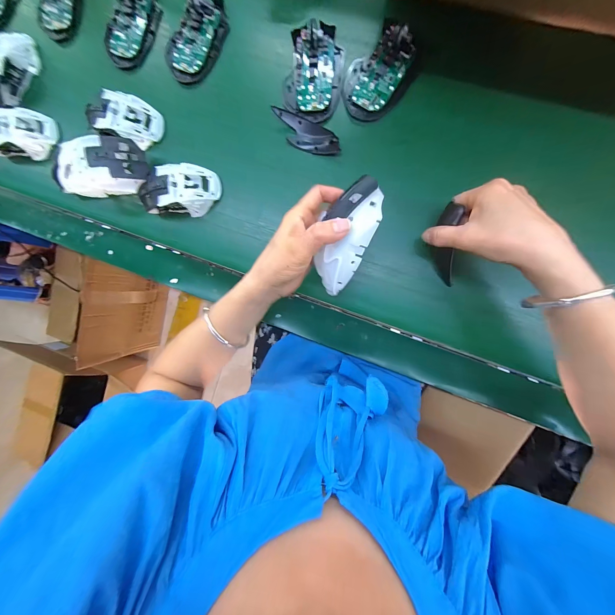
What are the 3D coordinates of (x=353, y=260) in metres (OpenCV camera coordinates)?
(0.043, -0.044, 0.242)

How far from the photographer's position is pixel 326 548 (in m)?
0.163

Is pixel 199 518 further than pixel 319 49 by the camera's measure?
No

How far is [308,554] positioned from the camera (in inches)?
6.30

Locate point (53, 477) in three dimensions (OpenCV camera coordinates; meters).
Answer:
(-0.173, 0.116, 0.176)

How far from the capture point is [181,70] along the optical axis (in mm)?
360

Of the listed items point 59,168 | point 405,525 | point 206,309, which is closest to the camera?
point 405,525

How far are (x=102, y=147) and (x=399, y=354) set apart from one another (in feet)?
1.540

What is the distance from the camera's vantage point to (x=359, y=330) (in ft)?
1.137

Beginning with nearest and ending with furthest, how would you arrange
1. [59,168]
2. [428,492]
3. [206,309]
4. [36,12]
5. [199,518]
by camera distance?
[199,518]
[428,492]
[206,309]
[59,168]
[36,12]

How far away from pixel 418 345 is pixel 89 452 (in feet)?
1.144

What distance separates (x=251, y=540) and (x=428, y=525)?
12.8cm

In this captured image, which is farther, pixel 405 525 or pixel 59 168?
pixel 59 168

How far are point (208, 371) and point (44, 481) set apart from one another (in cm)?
18.0

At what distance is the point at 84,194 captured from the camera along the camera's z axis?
359 mm

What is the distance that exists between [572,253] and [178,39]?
53.0 cm

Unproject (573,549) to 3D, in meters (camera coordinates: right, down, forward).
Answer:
(0.180, 0.163, 0.175)

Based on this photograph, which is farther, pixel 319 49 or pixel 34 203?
pixel 34 203

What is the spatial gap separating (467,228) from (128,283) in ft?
3.467

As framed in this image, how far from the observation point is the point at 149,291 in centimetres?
103.9

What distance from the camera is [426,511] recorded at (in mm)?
198

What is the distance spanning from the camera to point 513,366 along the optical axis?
1.121ft

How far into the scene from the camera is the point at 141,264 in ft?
1.274
